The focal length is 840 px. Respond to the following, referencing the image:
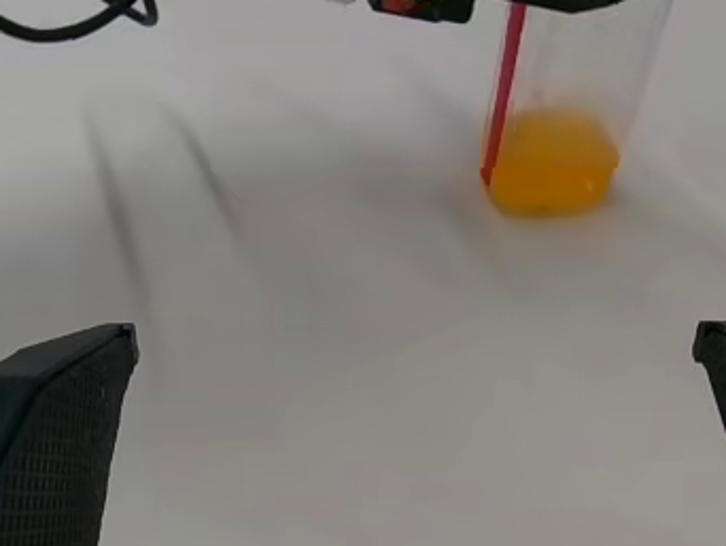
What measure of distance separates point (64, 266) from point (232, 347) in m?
0.082

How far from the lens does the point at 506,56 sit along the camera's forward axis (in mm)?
342

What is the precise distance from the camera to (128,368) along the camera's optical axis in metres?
0.102

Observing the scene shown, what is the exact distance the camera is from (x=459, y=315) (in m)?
0.329

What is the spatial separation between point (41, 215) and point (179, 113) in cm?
9.8

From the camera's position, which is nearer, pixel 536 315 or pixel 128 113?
pixel 536 315

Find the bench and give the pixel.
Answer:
[302, 464]

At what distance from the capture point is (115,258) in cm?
33.9

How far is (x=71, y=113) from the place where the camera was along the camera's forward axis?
1.357ft

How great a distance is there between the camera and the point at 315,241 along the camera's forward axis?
0.356 meters

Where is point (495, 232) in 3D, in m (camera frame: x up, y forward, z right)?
(0.018, 0.369, 0.058)

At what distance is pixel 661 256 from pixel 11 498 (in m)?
0.339

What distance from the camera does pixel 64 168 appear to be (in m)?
0.380

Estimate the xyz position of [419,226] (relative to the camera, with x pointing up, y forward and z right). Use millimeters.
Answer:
(20, 368, 24)

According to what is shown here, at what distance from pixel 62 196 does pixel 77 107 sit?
7.3 centimetres

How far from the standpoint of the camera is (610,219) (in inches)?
15.04
